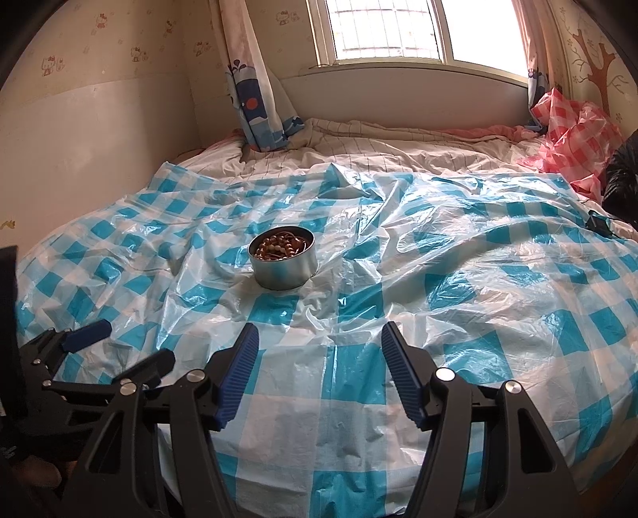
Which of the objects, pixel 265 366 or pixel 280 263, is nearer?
pixel 265 366

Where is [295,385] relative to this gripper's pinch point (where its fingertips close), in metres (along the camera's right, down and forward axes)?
(-0.021, 0.059, 0.052)

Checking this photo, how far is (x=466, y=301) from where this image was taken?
0.234 metres

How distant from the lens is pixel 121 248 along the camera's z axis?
415 millimetres

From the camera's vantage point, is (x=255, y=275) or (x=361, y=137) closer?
(x=255, y=275)

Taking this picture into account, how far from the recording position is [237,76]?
0.801 meters

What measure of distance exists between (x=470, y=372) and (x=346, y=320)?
14.3cm

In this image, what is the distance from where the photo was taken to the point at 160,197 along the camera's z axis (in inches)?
24.34

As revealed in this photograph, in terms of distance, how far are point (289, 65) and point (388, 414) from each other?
1.378m

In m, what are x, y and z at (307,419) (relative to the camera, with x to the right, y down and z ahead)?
(-0.009, 0.111, 0.155)

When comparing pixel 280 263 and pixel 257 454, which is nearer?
pixel 257 454

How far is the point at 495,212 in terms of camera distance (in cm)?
37.7

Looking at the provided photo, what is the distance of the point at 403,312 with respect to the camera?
258 mm

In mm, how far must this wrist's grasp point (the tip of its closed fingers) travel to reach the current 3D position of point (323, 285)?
182

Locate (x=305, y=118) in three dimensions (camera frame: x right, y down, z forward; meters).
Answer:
(-0.076, -0.741, 1.056)

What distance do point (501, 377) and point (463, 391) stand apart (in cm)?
13.9

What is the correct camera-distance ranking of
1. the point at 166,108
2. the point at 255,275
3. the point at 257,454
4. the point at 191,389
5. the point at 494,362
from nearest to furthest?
1. the point at 191,389
2. the point at 257,454
3. the point at 494,362
4. the point at 255,275
5. the point at 166,108

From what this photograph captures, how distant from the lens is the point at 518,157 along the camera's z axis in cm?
66.6

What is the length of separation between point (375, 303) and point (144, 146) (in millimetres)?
1188

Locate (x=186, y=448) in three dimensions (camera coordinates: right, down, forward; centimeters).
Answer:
(-3.4, 4.6, 4.2)

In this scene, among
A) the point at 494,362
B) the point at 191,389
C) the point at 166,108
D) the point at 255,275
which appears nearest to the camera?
the point at 191,389

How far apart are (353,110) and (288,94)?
338mm

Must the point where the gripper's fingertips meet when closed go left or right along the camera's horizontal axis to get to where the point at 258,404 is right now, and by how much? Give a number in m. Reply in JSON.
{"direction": "left", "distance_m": 0.050}

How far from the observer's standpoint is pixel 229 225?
528mm

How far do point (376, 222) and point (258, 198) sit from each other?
1.231 ft

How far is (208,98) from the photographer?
103.9 cm

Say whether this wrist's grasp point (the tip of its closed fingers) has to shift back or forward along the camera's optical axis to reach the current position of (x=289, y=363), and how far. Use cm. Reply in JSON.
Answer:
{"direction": "forward", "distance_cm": 7.0}
